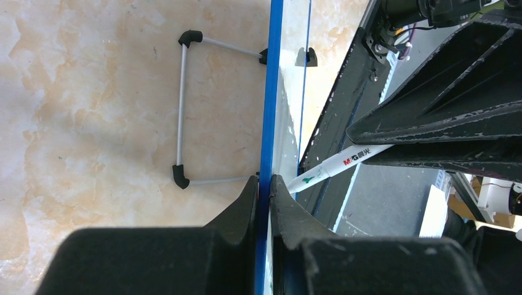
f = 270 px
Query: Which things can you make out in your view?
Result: I can see a white pen, black gripper fingers, a blue-edged panel, grey rods with black corner pieces, a beige marbled surface and part of a grey floor.
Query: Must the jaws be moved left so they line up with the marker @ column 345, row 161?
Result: no
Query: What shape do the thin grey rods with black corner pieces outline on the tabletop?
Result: They outline an angular, roughly rectangular shape.
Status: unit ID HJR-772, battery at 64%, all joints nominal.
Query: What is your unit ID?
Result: HJR-772
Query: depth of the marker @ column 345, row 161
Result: 5.7 inches
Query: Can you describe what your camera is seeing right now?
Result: I'm looking down at a beige marbled surface with a thin rod frame on it, while a blue-edged panel stands upright in front of me and black gripper fingers at the right hold a white pen against it.
